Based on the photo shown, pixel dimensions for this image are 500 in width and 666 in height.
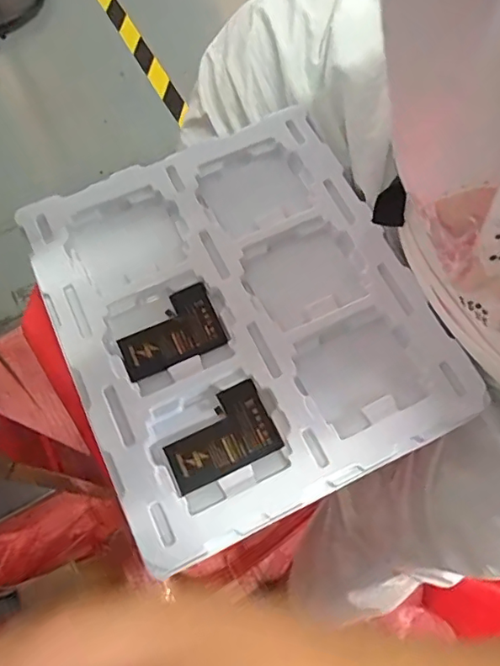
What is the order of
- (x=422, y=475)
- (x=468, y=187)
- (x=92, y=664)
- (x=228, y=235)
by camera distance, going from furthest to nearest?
(x=422, y=475), (x=228, y=235), (x=468, y=187), (x=92, y=664)

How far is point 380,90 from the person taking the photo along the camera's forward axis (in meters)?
0.448

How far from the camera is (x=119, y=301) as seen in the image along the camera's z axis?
0.416m

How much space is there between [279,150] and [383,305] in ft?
0.572

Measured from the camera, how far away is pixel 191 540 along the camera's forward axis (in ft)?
1.157

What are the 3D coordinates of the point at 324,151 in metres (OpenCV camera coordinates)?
(0.068, -0.165, 0.470)

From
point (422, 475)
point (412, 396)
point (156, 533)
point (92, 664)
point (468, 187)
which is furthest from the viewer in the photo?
point (422, 475)

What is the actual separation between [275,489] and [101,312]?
192 millimetres

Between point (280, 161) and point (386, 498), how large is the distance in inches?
13.56

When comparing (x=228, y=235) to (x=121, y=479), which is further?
(x=228, y=235)

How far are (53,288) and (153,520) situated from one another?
19.8 centimetres

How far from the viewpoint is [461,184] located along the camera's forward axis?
0.242 m

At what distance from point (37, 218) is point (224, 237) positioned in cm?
16.1

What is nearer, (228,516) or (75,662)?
(75,662)

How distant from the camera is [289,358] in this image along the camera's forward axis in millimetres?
406

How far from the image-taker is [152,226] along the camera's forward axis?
44.6 centimetres

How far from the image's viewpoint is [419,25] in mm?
193

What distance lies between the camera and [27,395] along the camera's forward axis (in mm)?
940

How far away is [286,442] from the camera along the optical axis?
379 millimetres

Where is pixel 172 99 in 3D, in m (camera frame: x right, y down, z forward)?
(-0.182, -0.546, 1.209)

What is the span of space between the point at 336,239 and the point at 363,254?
0.027 m

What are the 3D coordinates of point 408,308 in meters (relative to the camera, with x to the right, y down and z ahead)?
(0.128, -0.020, 0.417)

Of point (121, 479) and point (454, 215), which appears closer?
point (454, 215)
